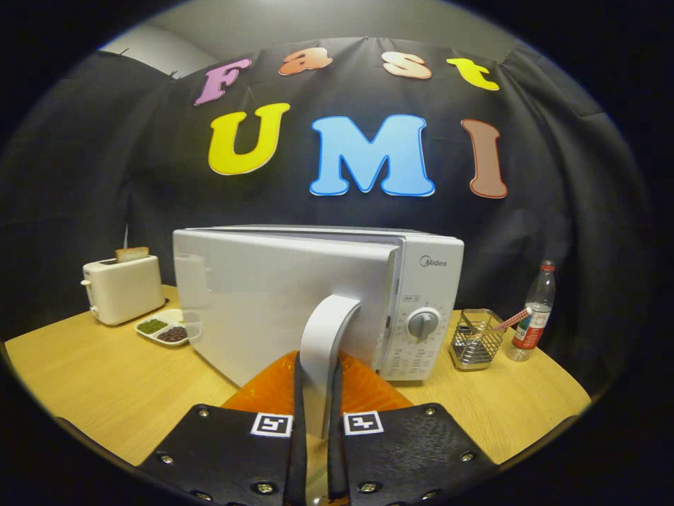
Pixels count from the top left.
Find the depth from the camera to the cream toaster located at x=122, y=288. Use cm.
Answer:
35.4
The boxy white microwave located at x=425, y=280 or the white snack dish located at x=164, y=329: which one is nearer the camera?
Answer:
boxy white microwave
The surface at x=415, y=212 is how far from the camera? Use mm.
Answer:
590
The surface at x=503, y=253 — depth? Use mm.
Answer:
579
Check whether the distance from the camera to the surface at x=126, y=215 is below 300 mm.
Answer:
no
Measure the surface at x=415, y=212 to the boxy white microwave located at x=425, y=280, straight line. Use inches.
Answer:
15.4
